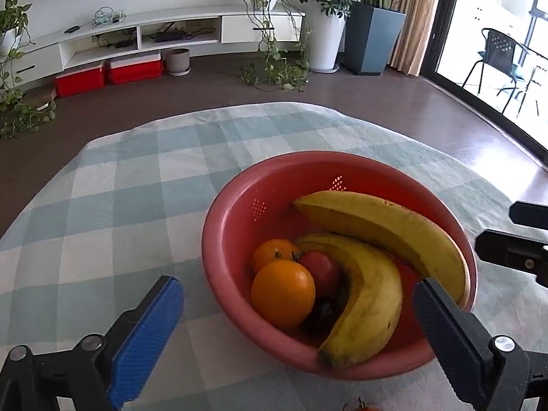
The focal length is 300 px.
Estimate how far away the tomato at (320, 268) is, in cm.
20.6
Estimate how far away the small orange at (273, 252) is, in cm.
22.2
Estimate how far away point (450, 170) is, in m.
0.389
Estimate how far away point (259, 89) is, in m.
1.662
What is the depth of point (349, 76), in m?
2.055
